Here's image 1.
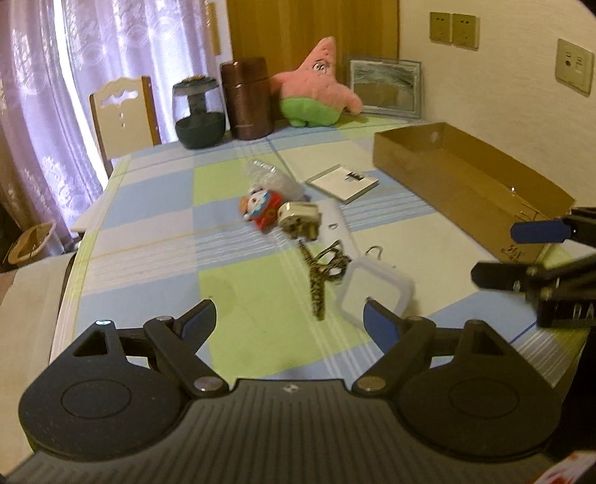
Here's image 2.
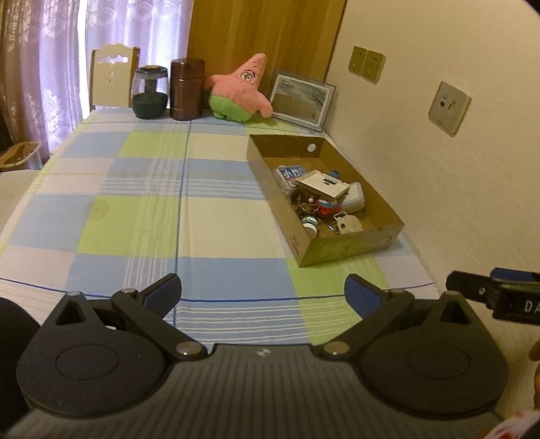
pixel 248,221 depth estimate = 0.45 metres.
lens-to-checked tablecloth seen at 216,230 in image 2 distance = 0.42 metres.
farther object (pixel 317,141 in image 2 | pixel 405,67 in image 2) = Pixel 317,141 in image 2.
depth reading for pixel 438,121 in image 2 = 0.38 metres.
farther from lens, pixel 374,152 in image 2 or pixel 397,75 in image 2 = Pixel 374,152 in image 2.
